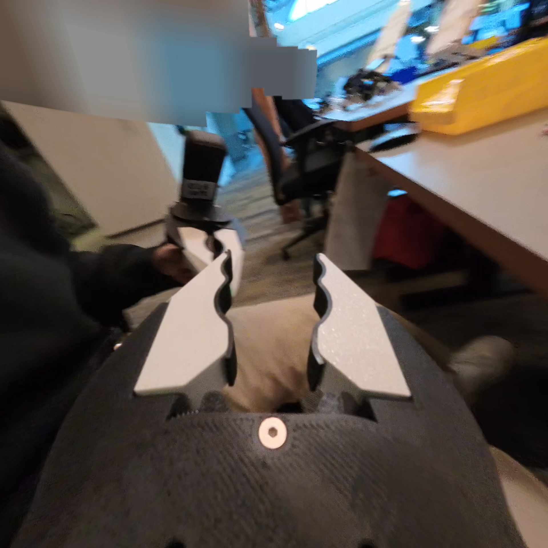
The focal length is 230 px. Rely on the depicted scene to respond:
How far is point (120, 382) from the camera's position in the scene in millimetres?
64

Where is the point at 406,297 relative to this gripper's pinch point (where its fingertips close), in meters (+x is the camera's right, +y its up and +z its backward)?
(0.576, -0.118, -0.845)

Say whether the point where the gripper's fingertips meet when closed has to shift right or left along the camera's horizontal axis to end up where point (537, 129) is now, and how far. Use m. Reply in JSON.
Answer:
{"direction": "right", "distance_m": 0.425}

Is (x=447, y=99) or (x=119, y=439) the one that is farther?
(x=447, y=99)

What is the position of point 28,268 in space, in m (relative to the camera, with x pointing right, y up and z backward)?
(-0.214, 0.005, -0.201)

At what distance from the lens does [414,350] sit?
7.3cm

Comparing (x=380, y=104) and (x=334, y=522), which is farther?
(x=380, y=104)

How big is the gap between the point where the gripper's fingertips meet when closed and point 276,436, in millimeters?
113

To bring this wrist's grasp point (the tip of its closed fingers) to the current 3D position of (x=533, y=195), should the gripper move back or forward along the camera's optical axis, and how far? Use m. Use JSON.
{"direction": "forward", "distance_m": 0.084}

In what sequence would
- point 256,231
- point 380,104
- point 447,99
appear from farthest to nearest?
point 256,231
point 380,104
point 447,99

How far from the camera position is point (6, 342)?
164mm

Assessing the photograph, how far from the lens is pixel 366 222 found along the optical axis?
981 millimetres

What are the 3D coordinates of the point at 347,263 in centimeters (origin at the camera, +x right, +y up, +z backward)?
(36.0, 5.4, -112.6)

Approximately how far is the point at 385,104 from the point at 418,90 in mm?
358

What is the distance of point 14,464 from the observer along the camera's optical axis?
6.00 inches

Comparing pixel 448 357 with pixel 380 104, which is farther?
pixel 380 104

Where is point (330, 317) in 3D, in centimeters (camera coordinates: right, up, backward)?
(2.1, -1.6, -8.6)

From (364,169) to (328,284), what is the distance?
881 millimetres

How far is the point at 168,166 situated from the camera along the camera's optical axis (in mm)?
3732

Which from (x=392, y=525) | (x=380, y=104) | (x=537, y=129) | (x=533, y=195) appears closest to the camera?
(x=392, y=525)

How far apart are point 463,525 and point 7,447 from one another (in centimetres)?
24.8

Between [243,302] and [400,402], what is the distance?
4.549ft

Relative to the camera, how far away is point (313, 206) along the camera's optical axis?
7.564 ft

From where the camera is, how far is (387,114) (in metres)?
0.706

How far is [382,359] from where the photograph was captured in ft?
0.230

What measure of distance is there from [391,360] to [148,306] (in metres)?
1.980

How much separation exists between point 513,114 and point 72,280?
0.803m
